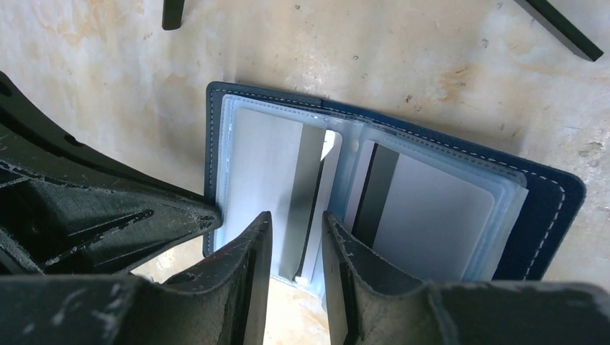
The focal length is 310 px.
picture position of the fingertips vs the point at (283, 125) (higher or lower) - Lower.
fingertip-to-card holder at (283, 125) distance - 0.044 m.
